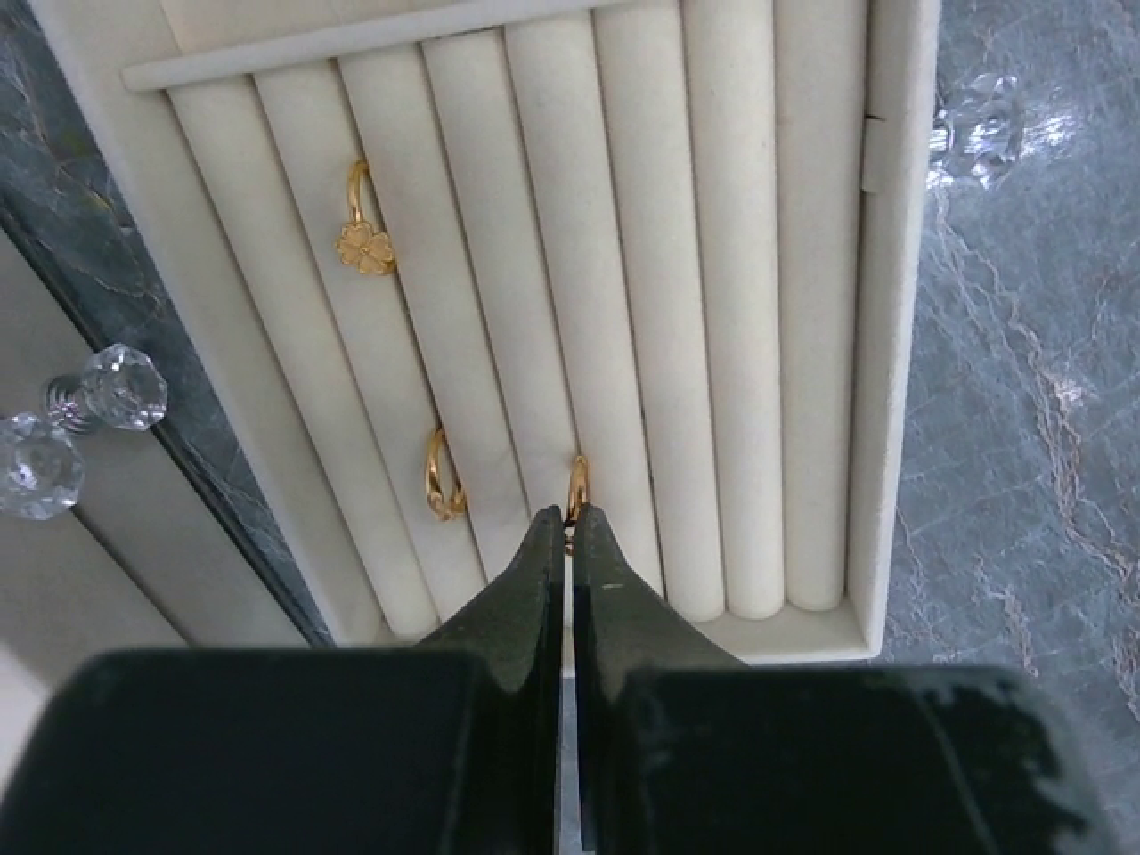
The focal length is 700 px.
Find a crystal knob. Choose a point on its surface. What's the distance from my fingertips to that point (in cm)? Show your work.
Where the fingertips would meet: pixel (572, 517), depth ≈ 14.9 cm
Crystal knob: pixel (41, 464), depth ≈ 12.2 cm
Forward = object depth - fingertip depth = 12.2 - 14.9 = -2.7 cm
Right of the fingertips ≈ -9.3 cm
Down from the fingertips ≈ -1.3 cm
Total distance = sqrt(forward^2 + right^2 + down^2) = sqrt((-2.7)^2 + (-9.3)^2 + (-1.3)^2) = 9.8 cm
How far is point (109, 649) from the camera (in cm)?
14.4
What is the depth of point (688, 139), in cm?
12.4
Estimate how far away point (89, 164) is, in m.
0.146
